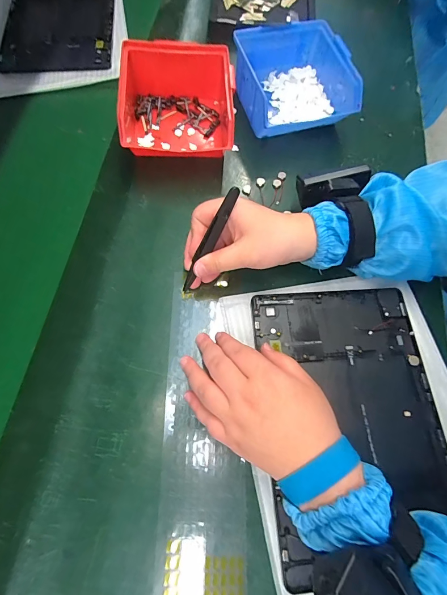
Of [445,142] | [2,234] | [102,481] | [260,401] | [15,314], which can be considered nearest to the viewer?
[260,401]

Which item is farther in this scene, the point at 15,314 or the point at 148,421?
the point at 15,314

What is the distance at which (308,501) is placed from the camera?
0.226 metres

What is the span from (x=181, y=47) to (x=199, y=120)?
0.248ft

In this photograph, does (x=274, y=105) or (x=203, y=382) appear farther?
(x=274, y=105)

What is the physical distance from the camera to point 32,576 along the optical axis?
0.244 metres

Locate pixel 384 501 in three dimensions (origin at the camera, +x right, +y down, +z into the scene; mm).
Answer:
(106, 134, 217)

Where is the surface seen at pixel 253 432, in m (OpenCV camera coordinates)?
(0.022, 0.101, 0.246)

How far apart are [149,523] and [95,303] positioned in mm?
197

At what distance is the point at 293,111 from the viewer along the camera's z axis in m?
0.430

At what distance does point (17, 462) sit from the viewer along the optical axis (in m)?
0.267

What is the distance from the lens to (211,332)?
12.59 inches

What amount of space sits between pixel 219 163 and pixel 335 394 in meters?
0.294

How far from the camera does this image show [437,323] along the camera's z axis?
33.1 centimetres

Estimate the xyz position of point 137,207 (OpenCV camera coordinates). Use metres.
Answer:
(-0.097, -0.101, 0.370)

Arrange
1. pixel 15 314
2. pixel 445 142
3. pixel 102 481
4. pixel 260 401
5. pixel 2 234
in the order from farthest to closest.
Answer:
pixel 445 142 → pixel 2 234 → pixel 15 314 → pixel 102 481 → pixel 260 401

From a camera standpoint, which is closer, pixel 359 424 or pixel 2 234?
pixel 359 424

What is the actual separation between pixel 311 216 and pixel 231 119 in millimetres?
146

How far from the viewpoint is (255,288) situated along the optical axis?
1.111ft

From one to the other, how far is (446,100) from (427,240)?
0.663m

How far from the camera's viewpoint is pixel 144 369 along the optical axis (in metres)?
0.304

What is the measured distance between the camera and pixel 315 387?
0.264 m

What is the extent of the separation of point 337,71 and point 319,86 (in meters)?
0.038
